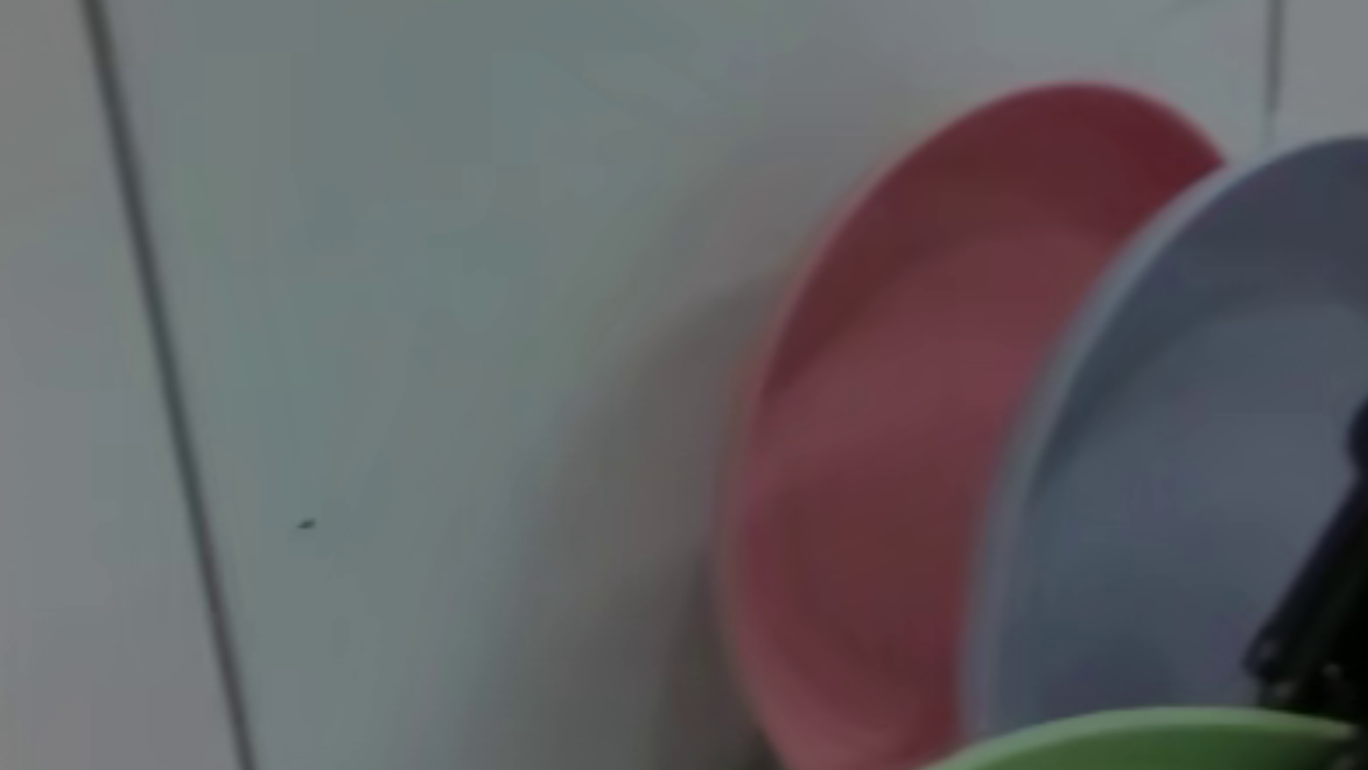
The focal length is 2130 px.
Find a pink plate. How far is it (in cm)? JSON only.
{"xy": [942, 442], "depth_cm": 55.4}
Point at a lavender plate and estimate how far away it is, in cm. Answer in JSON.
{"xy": [1240, 442], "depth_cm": 52.1}
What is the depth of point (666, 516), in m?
0.558
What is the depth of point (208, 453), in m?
0.456
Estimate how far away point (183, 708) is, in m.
0.468
